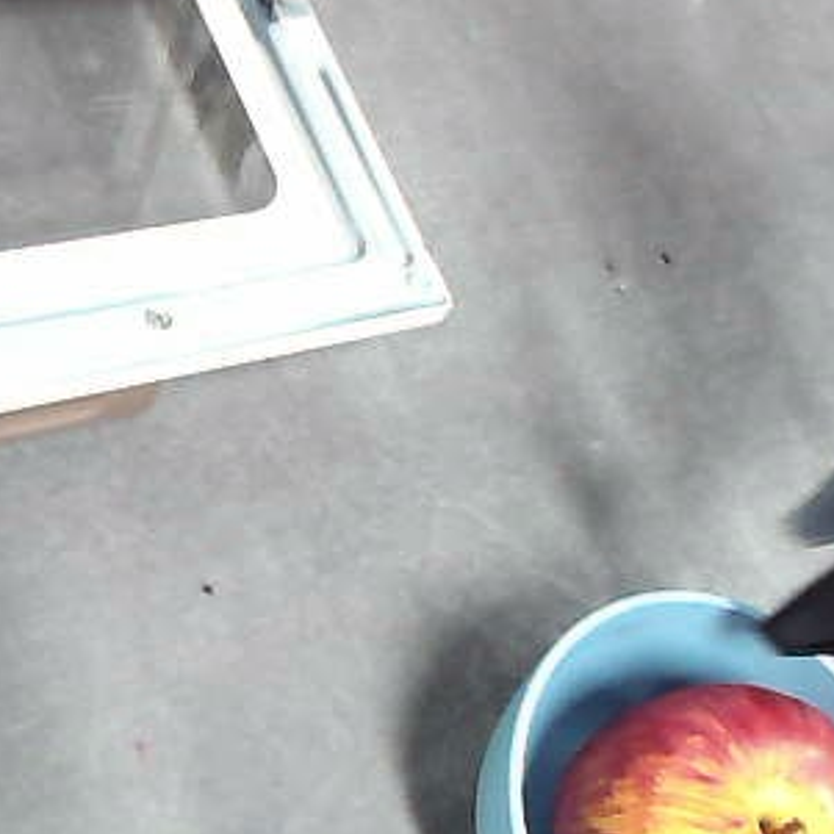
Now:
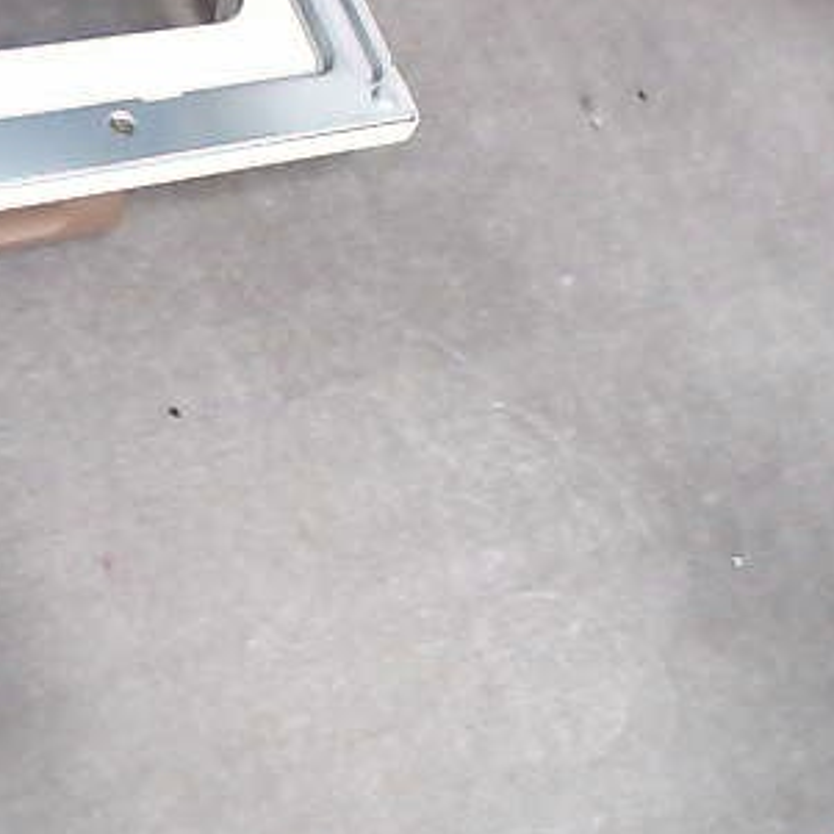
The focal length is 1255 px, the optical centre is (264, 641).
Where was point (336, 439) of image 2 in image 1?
[370, 612]
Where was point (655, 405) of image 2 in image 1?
[689, 569]
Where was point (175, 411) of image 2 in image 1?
[208, 588]
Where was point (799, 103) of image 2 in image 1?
[821, 262]
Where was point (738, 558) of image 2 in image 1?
hidden
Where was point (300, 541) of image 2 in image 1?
[335, 719]
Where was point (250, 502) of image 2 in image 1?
[284, 680]
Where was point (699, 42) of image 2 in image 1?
[720, 205]
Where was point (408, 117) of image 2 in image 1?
[441, 300]
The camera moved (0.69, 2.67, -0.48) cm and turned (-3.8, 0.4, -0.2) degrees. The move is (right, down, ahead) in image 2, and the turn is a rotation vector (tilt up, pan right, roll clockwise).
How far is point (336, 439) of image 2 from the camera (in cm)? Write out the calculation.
In image 1: (370, 612)
Lens distortion: small
Without the rotation = (370, 612) rotated by (3.8, -0.4, 0.2) degrees = (362, 529)
Shift in y = 529 - 439 = 90 px
Pixels from centre = 529 - 641 = -112 px
Depth = (focal length * move down - pixels from centre * move ahead) / shift = (1255 * 2.67 - (-112) * (-0.48)) / 90 = (3350.85 - 53.76) / 90 = 3297.09 / 90 = 36.6 cm
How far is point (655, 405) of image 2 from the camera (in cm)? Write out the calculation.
In image 1: (689, 569)
Lens distortion: small
Without the rotation = (689, 569) rotated by (3.8, -0.4, 0.2) degrees = (682, 487)
Shift in y = 487 - 405 = 82 px
Pixels from centre = 487 - 641 = -154 px
Depth = (focal length * move down - pixels from centre * move ahead) / shift = (1255 * 2.67 - (-154) * (-0.48)) / 82 = (3350.85 - 73.92) / 82 = 3276.93 / 82 = 40.0 cm
